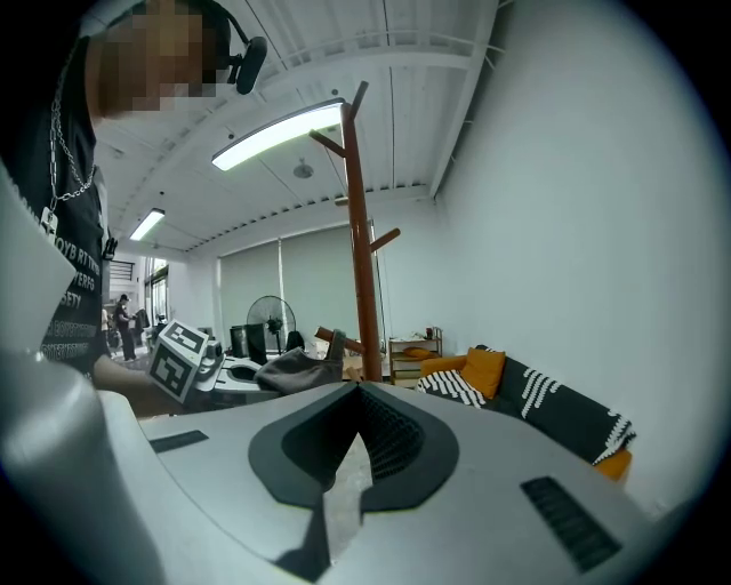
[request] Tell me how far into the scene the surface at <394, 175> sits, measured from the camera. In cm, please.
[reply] Approximately 206.7 cm.
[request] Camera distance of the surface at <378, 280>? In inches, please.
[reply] Approximately 99.7 in.
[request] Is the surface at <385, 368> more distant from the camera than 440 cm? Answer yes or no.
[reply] No.
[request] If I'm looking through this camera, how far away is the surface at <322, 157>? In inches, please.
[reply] Approximately 63.2 in.
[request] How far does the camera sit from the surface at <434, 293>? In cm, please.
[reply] Approximately 230.1 cm.
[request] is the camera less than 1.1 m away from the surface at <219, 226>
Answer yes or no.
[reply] No.
